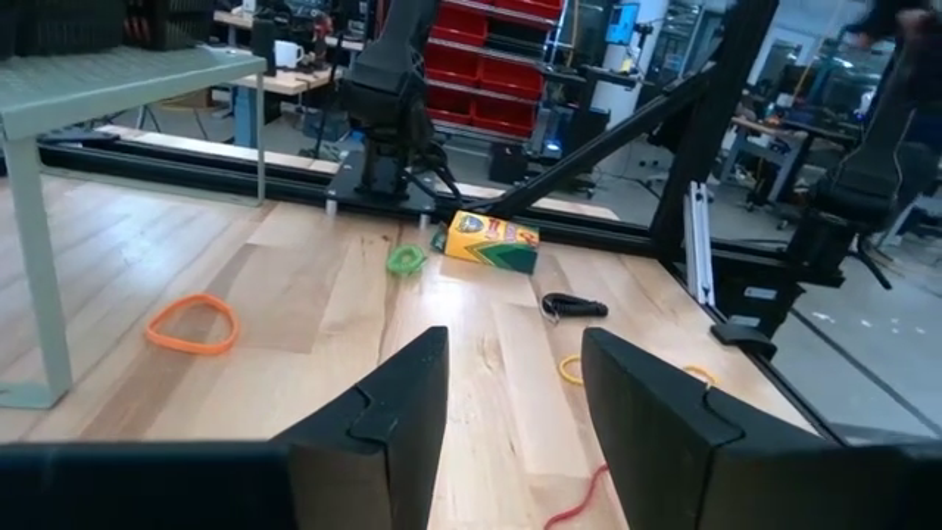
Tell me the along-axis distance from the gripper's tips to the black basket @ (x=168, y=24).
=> 323 mm
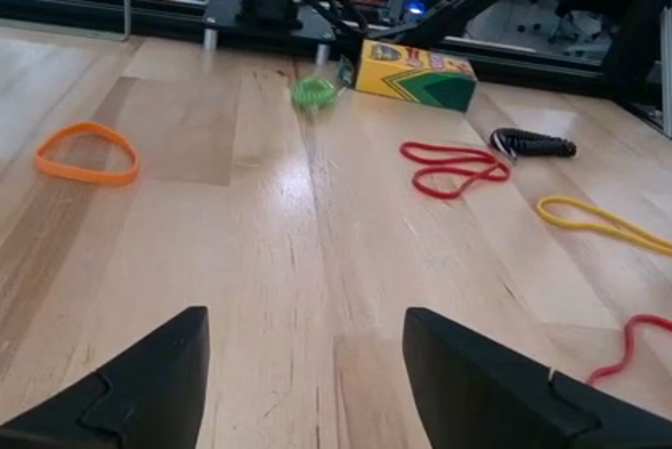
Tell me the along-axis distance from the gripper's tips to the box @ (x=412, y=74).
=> 353 mm
